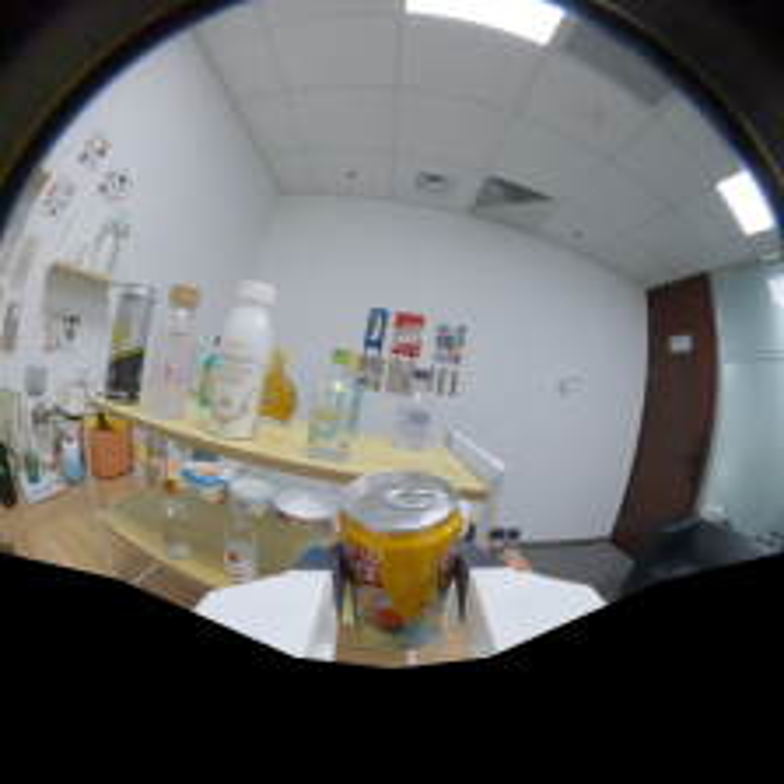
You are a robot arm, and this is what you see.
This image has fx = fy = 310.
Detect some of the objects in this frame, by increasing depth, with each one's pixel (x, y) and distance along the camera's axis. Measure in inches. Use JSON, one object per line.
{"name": "white plastic bottle", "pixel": [243, 358], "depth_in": 9.7}
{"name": "small glass bottle", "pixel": [173, 523], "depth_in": 9.8}
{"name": "clear plastic bottle", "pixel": [334, 404], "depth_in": 9.8}
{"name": "clear plastic bottle", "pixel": [173, 355], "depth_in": 10.0}
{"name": "small glass bottle", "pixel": [239, 544], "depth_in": 10.1}
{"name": "clear plastic bottle", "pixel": [414, 411], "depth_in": 14.1}
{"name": "small glass bottle", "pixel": [278, 393], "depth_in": 14.2}
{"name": "plastic food bowl", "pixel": [208, 481], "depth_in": 24.1}
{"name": "plastic food bowl", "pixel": [250, 498], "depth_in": 24.3}

